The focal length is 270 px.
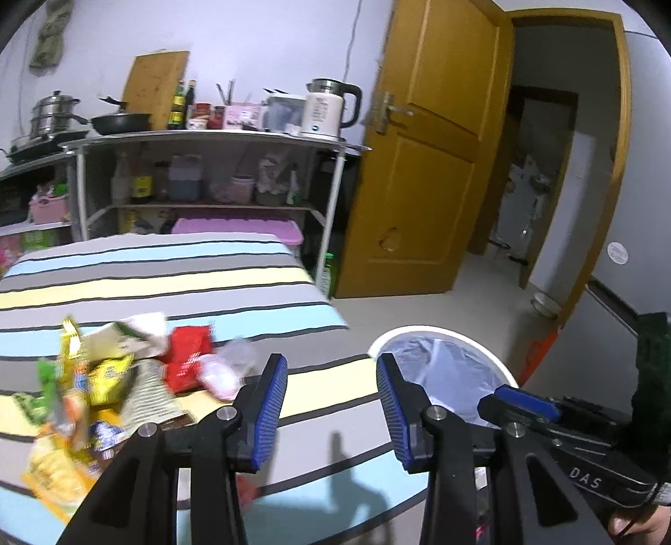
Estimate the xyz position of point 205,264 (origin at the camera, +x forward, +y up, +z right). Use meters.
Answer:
(0.382, 0.014, -0.195)

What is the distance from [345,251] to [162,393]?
1.091 meters

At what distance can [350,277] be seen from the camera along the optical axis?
1.300 metres

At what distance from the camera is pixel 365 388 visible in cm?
23.9

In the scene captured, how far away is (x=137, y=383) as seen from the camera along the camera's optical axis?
162mm

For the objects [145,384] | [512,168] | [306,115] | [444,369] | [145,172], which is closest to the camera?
[145,384]

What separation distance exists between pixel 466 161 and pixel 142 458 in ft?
5.016

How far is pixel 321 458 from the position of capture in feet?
0.545

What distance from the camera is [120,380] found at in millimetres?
144

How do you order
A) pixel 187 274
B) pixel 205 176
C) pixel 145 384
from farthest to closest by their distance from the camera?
pixel 205 176
pixel 187 274
pixel 145 384

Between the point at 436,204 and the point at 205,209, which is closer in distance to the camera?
the point at 205,209

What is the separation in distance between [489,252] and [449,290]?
59.75 inches

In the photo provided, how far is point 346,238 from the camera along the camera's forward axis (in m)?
1.214

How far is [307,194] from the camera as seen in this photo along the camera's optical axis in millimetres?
1333

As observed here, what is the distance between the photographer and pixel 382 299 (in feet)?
4.680

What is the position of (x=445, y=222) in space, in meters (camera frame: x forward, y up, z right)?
(1.377, 0.273, 0.593)

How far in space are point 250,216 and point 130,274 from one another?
93.8cm

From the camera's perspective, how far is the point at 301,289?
0.375 meters

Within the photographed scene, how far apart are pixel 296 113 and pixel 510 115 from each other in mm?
2546

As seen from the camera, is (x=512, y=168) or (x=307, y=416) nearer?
(x=307, y=416)

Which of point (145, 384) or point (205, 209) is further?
point (205, 209)

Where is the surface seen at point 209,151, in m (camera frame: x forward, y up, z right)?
(1.112, 0.582, -0.593)

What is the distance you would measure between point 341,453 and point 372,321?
1082 millimetres
